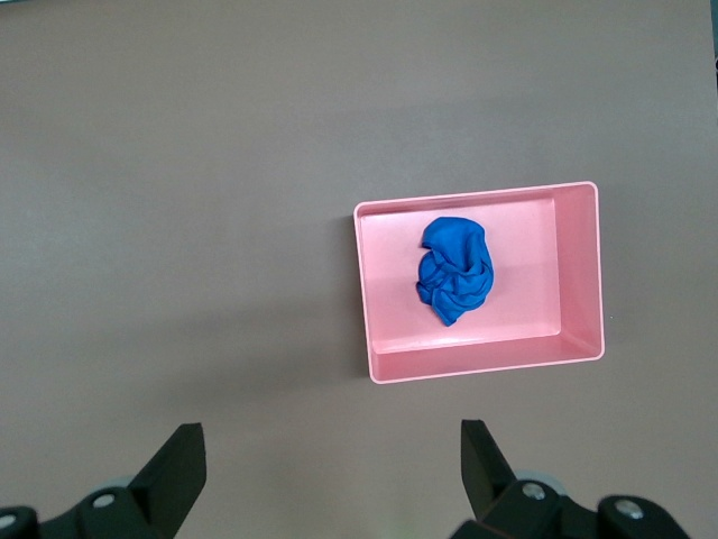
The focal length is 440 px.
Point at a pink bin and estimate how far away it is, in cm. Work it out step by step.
Location: (540, 317)
Opposite edges: (363, 294), (599, 270)
Size in the image = sqrt((599 - 363)**2 + (294 - 270)**2) = 237 px
Actual size ~ 33.2 cm
Distance = focal length * actual size / size in the image = 440 * 33.2 / 237 = 61.6 cm
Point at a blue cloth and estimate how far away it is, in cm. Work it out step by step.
Location: (454, 283)
Opposite edges: (449, 325), (463, 218)
Size in the image = sqrt((463 - 449)**2 + (325 - 218)**2) = 108 px
Actual size ~ 15.9 cm
Distance = focal length * actual size / size in the image = 440 * 15.9 / 108 = 64.8 cm
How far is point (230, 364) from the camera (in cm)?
66.8
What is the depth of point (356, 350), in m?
0.671
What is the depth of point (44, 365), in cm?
66.0
